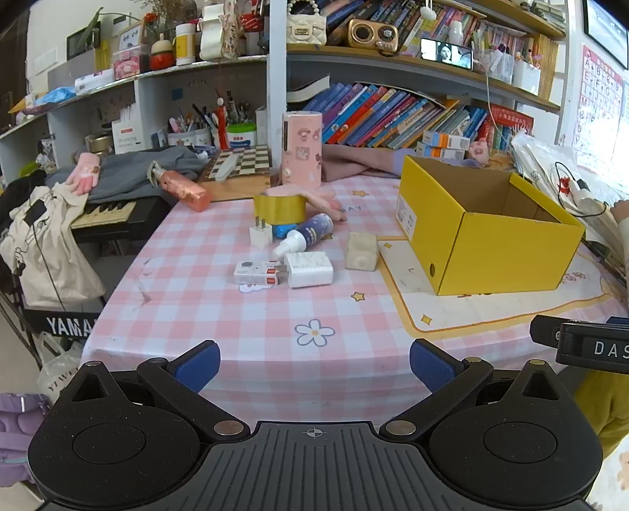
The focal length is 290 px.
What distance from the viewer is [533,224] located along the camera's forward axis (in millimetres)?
281

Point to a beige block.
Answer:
(362,252)

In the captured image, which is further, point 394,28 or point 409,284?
point 394,28

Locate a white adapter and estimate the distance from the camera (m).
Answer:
[309,269], 0.342 m

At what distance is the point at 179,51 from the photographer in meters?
0.559

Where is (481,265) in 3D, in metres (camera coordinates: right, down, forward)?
(0.199, -0.007, 0.317)

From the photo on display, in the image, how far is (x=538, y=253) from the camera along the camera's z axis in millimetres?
309

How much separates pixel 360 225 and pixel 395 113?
1.573 ft

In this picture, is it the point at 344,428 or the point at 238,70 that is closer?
the point at 344,428

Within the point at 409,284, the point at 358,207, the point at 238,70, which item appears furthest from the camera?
the point at 238,70

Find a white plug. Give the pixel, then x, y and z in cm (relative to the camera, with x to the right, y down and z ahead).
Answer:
[260, 236], at (-7.9, -4.9, 41.1)

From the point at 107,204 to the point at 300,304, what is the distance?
512 mm

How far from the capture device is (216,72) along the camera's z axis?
79.3cm

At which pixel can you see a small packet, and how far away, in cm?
(258,273), 34.9 cm

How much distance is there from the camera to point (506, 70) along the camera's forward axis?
563 mm

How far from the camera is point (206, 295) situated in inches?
13.21

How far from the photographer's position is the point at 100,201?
51.6cm

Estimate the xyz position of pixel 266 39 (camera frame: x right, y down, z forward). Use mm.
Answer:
(-126, -587, 571)

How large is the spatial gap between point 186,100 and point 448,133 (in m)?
0.872

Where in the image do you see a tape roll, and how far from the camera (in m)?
(280,208), 0.422 m

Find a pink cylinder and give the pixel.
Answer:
(302, 149)

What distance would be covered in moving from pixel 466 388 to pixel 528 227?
0.310 meters

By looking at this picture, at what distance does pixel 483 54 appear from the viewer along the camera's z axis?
563mm
